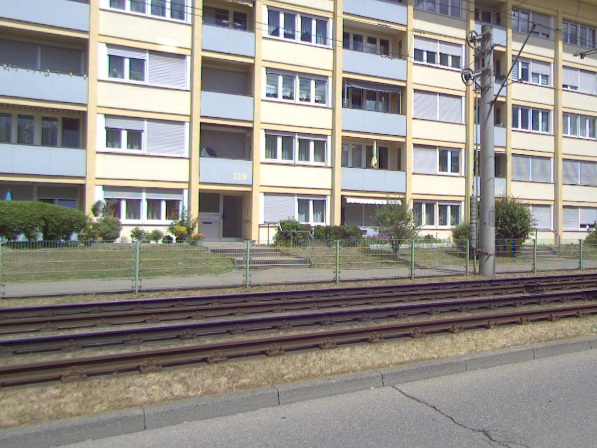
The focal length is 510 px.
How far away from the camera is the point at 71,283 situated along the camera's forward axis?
12.1m

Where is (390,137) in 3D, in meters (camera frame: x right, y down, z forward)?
(4.67, -4.21, 25.27)

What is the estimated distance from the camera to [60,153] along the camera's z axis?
19.6 metres

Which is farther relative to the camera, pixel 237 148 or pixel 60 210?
pixel 237 148

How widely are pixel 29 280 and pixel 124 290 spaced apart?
111 inches

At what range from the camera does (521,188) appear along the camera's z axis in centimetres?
2689

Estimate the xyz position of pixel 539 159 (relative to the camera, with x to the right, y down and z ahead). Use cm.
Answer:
(1371, -352, 2749)

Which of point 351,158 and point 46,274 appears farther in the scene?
point 351,158

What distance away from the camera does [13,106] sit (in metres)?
20.2

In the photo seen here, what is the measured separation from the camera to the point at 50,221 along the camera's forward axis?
1767cm

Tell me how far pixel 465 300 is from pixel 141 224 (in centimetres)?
1434

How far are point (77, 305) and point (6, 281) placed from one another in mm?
3782

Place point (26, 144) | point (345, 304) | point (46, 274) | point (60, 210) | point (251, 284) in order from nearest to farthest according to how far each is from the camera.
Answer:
point (345, 304) < point (251, 284) < point (46, 274) < point (60, 210) < point (26, 144)

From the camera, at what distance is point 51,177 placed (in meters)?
19.6

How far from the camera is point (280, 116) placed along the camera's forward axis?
22.5m

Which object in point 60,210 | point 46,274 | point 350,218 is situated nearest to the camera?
point 46,274

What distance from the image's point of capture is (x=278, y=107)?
22405 millimetres

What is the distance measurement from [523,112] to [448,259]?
1588 centimetres

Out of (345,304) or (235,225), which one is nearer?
(345,304)

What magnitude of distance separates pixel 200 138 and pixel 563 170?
66.9 ft

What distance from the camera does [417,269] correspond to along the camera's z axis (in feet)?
49.0

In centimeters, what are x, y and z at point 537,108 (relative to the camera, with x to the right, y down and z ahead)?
(1359, -631, 2751)

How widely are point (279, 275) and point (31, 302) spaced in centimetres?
575
